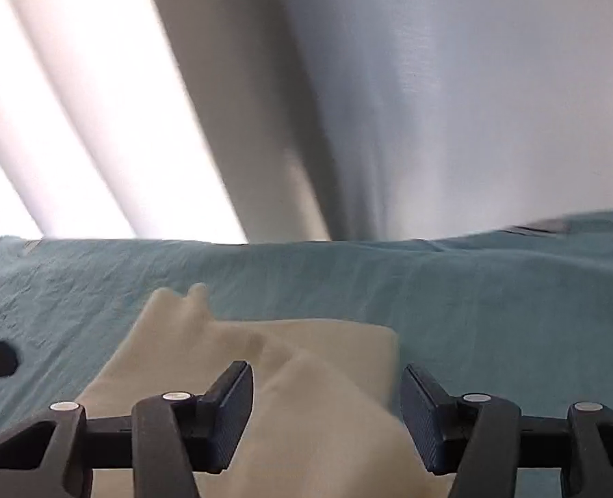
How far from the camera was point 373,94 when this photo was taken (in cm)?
42.4

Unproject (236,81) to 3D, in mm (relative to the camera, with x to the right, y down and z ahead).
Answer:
(-62, -147, 433)

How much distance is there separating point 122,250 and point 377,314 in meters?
0.327

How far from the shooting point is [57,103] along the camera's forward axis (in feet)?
1.686

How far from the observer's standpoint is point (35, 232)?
0.695m

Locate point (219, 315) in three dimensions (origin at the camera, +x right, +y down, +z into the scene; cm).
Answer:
(-7.0, 5.3, 40.8)

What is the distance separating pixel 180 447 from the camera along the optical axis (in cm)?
7.5

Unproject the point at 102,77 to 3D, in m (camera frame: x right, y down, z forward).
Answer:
(-0.208, -0.173, 0.470)

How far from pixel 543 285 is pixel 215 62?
319 millimetres

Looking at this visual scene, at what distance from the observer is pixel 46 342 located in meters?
0.458

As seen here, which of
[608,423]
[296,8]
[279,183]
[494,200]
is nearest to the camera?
[608,423]

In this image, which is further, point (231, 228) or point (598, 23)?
point (231, 228)

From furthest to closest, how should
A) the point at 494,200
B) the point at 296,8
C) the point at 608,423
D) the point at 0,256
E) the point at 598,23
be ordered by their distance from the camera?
1. the point at 0,256
2. the point at 494,200
3. the point at 296,8
4. the point at 598,23
5. the point at 608,423

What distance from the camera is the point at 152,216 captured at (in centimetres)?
58.8

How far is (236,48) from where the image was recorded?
0.412 m

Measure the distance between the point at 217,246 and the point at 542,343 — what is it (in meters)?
0.316

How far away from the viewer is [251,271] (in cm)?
44.0

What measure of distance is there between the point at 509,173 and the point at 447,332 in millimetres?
190

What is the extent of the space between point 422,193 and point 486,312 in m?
0.182

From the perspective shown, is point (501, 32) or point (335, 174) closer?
point (501, 32)

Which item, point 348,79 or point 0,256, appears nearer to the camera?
point 348,79

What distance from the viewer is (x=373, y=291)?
373mm

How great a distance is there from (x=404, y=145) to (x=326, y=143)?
0.073 meters
